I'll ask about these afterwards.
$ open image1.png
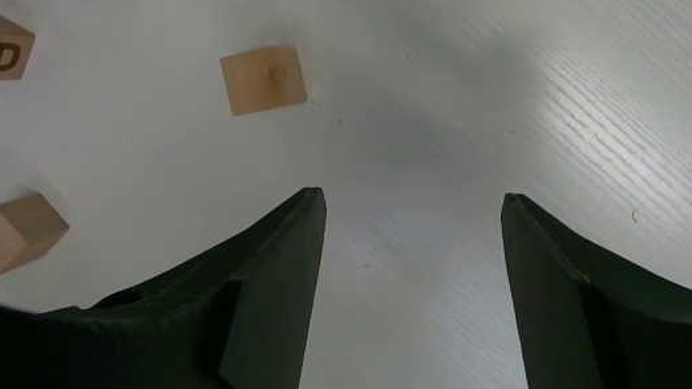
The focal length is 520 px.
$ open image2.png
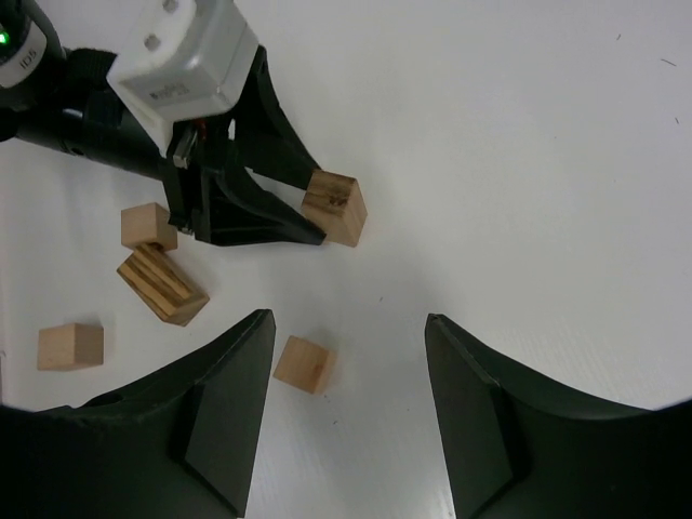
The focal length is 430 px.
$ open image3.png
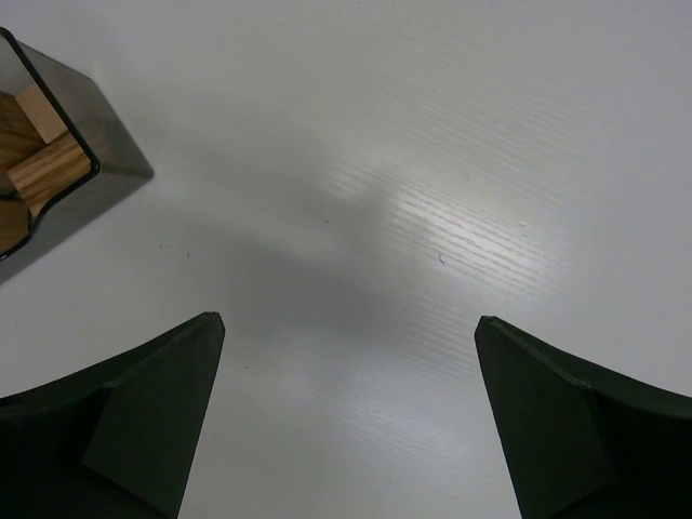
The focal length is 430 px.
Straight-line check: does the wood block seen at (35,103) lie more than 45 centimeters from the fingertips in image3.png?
nope
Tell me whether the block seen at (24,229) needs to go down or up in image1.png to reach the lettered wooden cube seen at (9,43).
up
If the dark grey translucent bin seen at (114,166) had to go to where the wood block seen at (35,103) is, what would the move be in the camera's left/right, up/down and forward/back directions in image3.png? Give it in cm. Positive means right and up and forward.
-4.7, 3.7, 0.6
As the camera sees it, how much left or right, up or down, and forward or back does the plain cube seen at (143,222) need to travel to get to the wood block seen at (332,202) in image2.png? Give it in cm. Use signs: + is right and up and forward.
14.6, 0.7, -5.1
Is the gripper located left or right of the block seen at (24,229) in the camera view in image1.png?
right
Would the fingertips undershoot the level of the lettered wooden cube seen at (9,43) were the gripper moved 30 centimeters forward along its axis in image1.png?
nope
